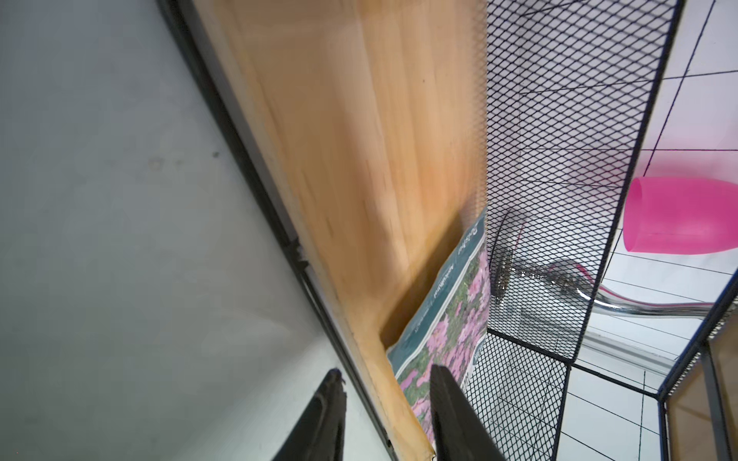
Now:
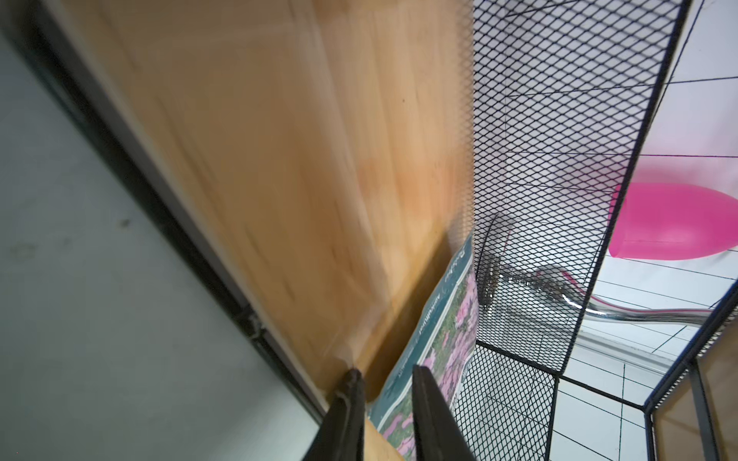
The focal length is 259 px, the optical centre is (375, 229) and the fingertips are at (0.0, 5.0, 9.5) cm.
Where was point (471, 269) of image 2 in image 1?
[483, 249]
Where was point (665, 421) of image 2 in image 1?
[678, 408]
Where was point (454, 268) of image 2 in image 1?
[467, 243]
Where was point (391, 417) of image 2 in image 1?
[407, 369]
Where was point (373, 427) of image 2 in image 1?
[391, 374]
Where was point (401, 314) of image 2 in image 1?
[418, 276]
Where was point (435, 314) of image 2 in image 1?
[449, 283]
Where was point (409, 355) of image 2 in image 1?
[424, 314]
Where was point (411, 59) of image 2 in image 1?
[431, 44]
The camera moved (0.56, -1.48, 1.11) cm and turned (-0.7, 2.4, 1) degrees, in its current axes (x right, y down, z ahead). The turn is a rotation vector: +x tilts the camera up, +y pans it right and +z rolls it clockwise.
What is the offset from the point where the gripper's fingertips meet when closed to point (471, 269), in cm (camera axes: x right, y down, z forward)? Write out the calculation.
Match in image 1: (483, 249)
Lens distortion: small
With the camera's turn undone = (483, 249) rotated by (0.7, -2.4, -1) degrees = (471, 244)
Disparity in y = 244 - 269 = -25 px
Pixels from centre = 244 - 229 = 15 px
Depth = (focal length · move down - pixels from centre · move ahead) / disparity = (259 · (-1.48) - 15 · 1.11) / (-25) = (-383.32 - 16.65) / (-25) = -399.97 / (-25) = 16.0 cm
Right of the camera ≈ 5.9 cm
Down from the camera ≈ 2.3 cm
From the fingertips = (right, down, depth) - fingertips = (5.9, 2.3, 16.0) - (0.0, 5.0, 9.5) = (5.9, -2.7, 6.5) cm
Would the fingertips close on that exact spot? no
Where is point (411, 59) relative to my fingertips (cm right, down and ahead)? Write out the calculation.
Match in image 1: (431, 44)
Lens distortion: small, but non-square pixels can throw off triangulation
Depth ≈ 9.4 cm
Right of the camera ≈ 1.3 cm
Down from the camera ≈ -5.8 cm
From the fingertips = (right, down, depth) - fingertips = (1.3, -5.8, 9.4) - (0.0, 5.0, 9.5) = (1.3, -10.8, -0.1) cm
Would the fingertips close on that exact spot? no
